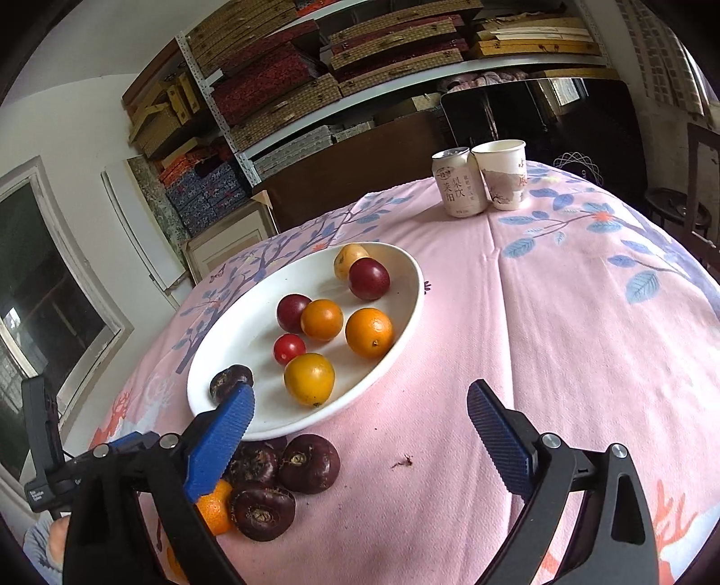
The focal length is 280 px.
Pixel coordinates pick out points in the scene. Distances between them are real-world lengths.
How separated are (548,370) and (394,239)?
0.279 metres

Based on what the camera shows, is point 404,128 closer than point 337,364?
No

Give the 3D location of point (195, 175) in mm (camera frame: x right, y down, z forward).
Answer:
(-940, -740, 1226)

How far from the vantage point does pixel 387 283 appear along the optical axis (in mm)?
263

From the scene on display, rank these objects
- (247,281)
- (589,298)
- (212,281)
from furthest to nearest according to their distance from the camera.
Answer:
(212,281) → (247,281) → (589,298)

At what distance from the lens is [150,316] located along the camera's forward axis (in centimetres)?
115.8

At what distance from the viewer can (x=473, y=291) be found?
0.753ft

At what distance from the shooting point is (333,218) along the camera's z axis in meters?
0.539

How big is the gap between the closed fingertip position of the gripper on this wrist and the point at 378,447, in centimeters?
6.0

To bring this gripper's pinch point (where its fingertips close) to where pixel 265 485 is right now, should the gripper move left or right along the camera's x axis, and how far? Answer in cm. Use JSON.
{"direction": "left", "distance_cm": 6.0}

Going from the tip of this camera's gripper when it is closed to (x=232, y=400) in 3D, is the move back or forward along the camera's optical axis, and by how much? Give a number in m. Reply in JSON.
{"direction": "back", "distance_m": 0.038}

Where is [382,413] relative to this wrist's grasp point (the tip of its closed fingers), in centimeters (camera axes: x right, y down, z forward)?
(1.3, 3.5, 4.8)

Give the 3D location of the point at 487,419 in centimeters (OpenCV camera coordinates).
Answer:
(4.5, 4.1, 8.7)

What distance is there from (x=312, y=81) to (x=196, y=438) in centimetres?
125.7

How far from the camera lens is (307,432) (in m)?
0.189

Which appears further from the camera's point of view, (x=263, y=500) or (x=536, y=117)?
(x=536, y=117)

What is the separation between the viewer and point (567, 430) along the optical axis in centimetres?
10.8

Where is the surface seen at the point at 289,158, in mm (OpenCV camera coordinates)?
(-335, -688, 1122)

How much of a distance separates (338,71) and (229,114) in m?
0.499

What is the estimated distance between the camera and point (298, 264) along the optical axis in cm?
36.0

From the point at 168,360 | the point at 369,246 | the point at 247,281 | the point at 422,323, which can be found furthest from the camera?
the point at 247,281

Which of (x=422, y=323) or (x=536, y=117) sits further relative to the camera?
(x=536, y=117)

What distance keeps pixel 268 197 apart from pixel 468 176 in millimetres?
1089

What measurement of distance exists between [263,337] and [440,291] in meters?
0.200

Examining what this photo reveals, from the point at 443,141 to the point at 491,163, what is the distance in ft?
2.768

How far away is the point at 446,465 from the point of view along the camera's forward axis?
13.0 cm

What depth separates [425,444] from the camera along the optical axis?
146mm
